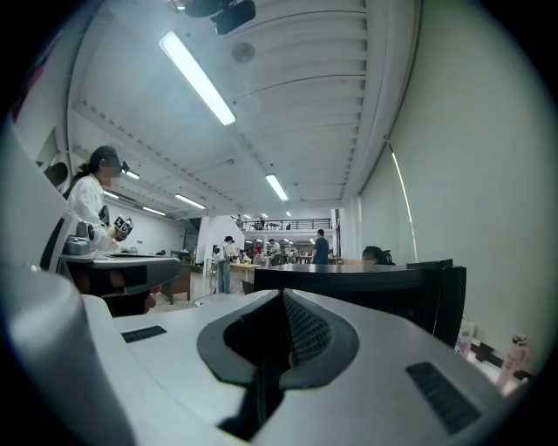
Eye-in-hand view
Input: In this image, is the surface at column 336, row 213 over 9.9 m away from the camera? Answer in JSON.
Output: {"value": false}
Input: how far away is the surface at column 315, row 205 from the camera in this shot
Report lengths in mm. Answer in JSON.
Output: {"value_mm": 4112}
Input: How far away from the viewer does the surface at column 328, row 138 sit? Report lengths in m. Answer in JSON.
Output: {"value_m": 1.985}
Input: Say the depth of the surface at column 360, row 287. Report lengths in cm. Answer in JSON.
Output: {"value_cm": 21.7}
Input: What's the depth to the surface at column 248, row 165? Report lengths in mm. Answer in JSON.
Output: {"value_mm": 2733}
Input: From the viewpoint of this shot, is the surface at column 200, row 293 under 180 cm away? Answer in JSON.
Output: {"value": false}
